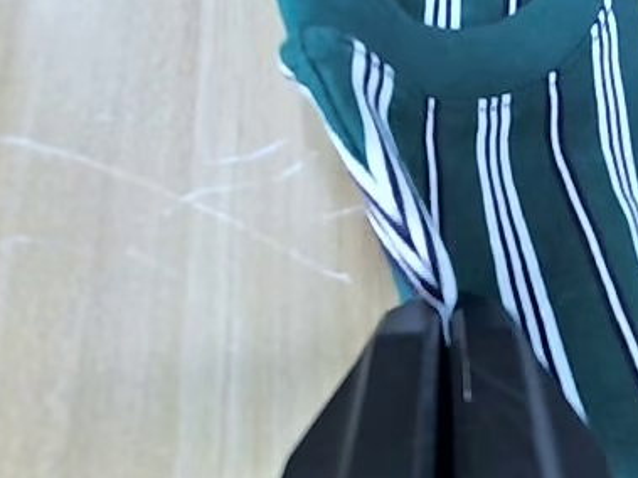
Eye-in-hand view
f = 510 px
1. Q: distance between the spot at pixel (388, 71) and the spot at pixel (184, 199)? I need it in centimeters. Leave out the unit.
5.7
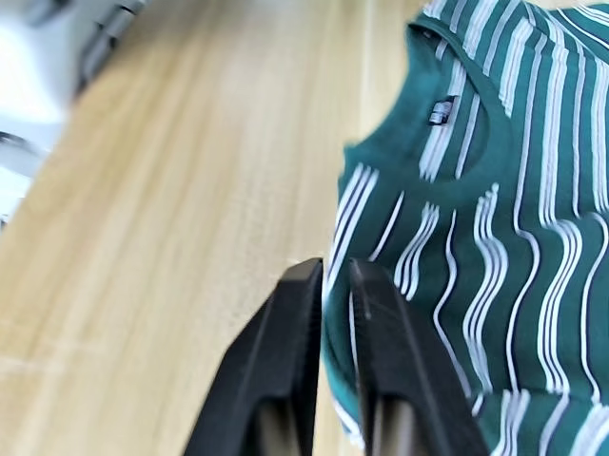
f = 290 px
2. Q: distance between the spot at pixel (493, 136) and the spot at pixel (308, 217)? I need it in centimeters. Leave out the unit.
13.4
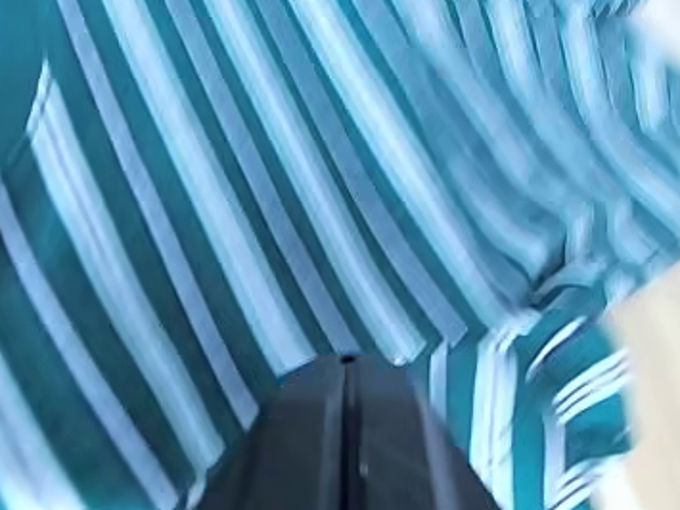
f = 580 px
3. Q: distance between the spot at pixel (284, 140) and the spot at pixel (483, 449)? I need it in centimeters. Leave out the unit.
12.5
